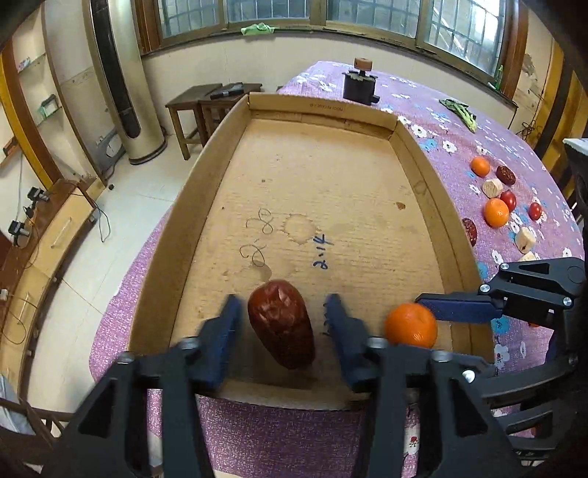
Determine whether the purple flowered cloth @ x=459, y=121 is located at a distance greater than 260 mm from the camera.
Yes.
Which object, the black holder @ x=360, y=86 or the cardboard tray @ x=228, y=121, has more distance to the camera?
That would be the black holder.
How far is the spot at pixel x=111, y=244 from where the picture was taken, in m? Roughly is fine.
The spot at pixel x=111, y=244 sits about 1.08 m away.
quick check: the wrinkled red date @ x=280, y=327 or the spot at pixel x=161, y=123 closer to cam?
The wrinkled red date @ x=280, y=327 is closer to the camera.
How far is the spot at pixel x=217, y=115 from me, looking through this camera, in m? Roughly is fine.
Looks like 1.21 m.
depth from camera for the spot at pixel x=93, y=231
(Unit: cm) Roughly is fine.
113 cm, roughly.
